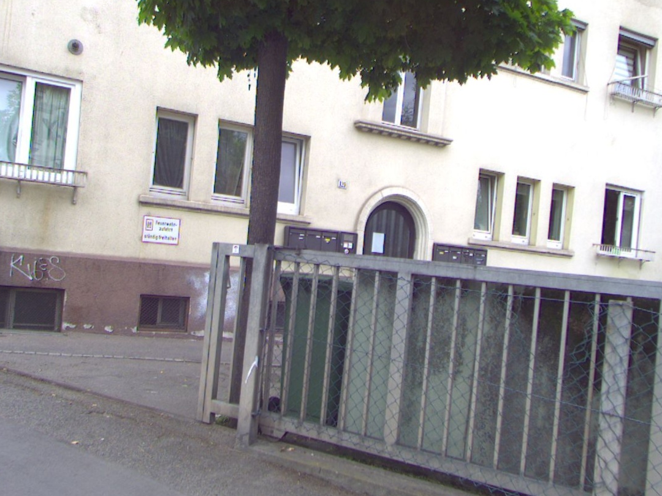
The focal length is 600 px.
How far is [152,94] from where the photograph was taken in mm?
7806

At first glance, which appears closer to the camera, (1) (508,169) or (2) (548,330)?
(2) (548,330)

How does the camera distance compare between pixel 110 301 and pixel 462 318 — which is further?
pixel 110 301

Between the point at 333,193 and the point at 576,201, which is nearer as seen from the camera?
the point at 333,193

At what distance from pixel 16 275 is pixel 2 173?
1.17 m

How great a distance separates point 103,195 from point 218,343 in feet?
7.89

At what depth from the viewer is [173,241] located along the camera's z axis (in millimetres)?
8001

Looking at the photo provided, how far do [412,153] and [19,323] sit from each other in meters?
6.14

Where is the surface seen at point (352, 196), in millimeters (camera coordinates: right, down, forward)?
(313, -756, 9231)

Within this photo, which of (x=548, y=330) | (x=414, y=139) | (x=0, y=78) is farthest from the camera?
(x=414, y=139)

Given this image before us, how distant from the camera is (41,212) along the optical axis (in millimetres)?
7208

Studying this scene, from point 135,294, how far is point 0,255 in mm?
1627

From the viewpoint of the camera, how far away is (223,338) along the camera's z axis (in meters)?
8.23

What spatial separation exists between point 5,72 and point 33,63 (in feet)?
1.09

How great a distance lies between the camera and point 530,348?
10.7ft

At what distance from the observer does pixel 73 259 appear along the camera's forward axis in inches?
288

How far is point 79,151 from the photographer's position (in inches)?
292

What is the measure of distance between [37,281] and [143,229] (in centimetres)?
143

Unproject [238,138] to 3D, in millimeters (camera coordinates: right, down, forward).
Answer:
(-1409, -1607, 9172)

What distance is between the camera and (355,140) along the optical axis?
924 centimetres

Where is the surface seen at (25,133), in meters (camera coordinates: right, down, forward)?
(-3.70, -1.33, 7.15)

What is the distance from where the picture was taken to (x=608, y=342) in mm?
3106

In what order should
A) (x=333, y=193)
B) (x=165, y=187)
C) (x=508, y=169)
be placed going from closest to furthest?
1. (x=165, y=187)
2. (x=333, y=193)
3. (x=508, y=169)
